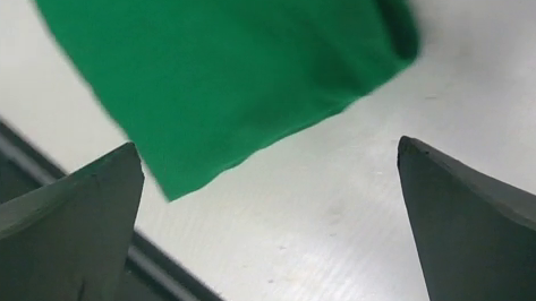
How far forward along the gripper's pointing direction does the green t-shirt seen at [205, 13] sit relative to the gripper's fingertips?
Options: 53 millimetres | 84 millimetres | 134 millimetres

134 millimetres

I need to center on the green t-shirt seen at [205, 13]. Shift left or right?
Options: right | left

left

